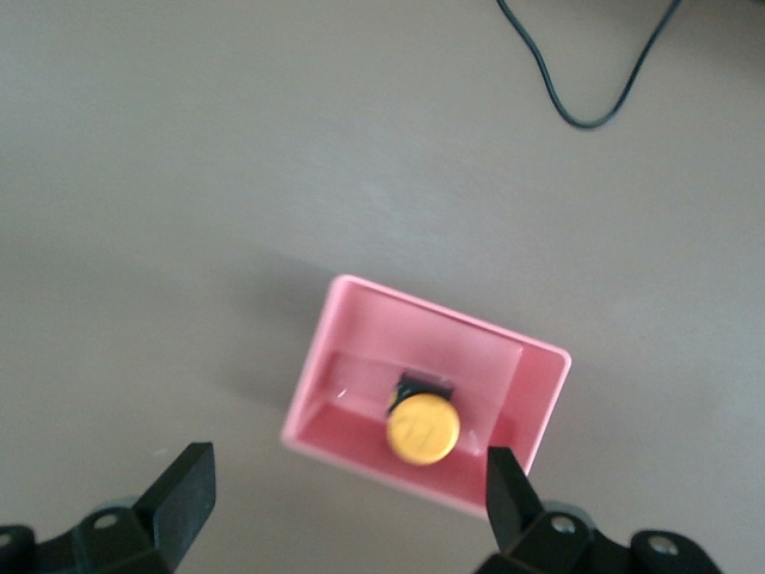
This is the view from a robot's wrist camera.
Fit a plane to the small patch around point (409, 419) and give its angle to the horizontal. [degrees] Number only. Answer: 5
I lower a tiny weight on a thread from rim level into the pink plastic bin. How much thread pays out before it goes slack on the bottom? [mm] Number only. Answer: 66
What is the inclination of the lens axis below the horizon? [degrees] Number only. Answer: 85
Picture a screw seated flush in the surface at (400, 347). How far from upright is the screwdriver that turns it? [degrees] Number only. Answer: 1
